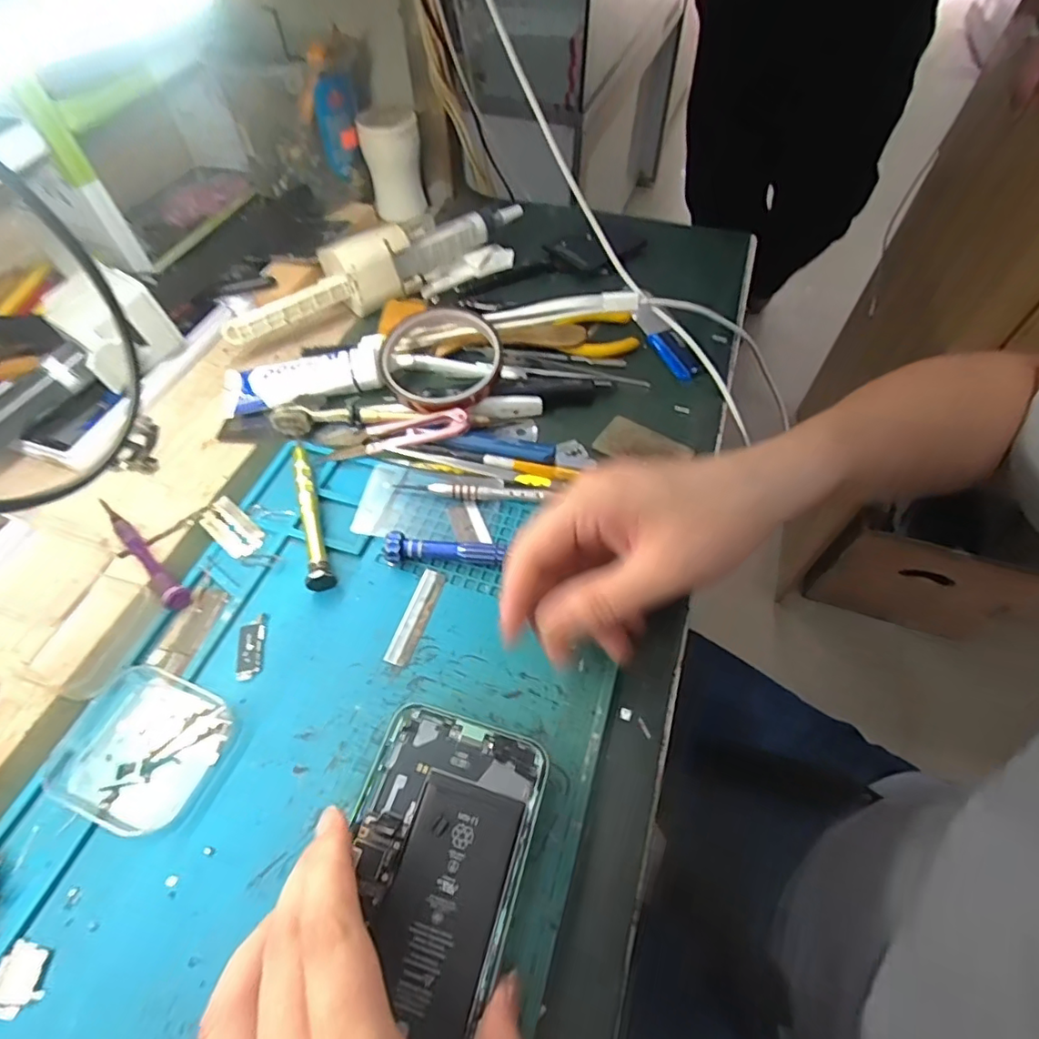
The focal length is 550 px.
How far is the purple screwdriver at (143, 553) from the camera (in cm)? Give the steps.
Edge pixels: (98, 500), (190, 604)
Actual span across the line of sight ≈ 8.1 cm
Apparent span = √((190 - 98)² + (604 - 500)²) = 139 px
Distance = focal length · actual span / apparent span = 550 · 8.1 / 139 = 32.1 cm
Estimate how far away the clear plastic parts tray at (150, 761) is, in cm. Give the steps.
Edge pixels: (188, 681), (89, 821)
Actual span across the line of sight ≈ 8.1 cm
Apparent span = √((188 - 89)² + (821 - 681)²) = 171 px
Distance = focal length · actual span / apparent span = 550 · 8.1 / 171 = 26.1 cm
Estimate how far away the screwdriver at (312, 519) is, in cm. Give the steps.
Edge pixels: (300, 444), (316, 592)
Actual span across the line of sight ≈ 9.0 cm
Apparent span = √((316 - 300)² + (592 - 444)²) = 149 px
Distance = focal length · actual span / apparent span = 550 · 9.0 / 149 = 33.2 cm
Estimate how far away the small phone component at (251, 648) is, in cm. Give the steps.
Edge pixels: (258, 616), (250, 680)
Actual span across the line of sight ≈ 3.4 cm
Apparent span = √((258 - 250)² + (680 - 616)²) = 64 px
Distance = focal length · actual span / apparent span = 550 · 3.4 / 64 = 29.2 cm
